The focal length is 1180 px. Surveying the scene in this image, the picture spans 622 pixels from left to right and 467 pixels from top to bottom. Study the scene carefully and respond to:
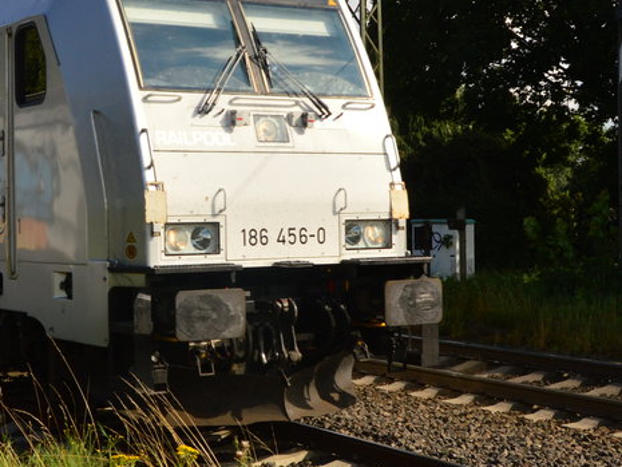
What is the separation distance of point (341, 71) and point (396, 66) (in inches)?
694

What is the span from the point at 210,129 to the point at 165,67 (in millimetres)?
517

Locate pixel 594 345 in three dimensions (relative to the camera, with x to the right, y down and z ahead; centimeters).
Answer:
(309, 123, 1340)

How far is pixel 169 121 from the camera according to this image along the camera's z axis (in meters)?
7.65

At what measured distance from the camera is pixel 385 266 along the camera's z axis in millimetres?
8413

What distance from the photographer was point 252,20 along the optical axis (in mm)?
8587

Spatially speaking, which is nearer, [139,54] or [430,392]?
[139,54]

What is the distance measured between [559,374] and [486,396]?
143cm

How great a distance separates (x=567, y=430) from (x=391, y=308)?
188cm

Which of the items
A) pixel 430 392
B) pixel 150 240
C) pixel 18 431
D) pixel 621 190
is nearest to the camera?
pixel 150 240

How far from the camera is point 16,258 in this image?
28.1ft

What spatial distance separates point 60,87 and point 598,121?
18514 mm

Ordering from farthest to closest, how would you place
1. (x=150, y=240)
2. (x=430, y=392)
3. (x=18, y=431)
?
1. (x=430, y=392)
2. (x=18, y=431)
3. (x=150, y=240)

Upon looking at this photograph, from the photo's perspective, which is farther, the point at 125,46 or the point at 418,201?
the point at 418,201

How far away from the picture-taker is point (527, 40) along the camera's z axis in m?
25.3

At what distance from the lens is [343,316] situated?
822 centimetres

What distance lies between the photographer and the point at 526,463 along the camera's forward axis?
794cm

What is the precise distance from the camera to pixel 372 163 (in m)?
8.63

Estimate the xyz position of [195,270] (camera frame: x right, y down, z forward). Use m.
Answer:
(-0.72, 0.23, 7.36)

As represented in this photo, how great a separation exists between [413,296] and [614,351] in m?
5.57

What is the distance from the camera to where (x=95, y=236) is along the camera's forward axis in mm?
7595

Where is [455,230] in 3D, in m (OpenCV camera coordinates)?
(2.23, -0.05, 18.82)

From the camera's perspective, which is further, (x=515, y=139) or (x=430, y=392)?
(x=515, y=139)
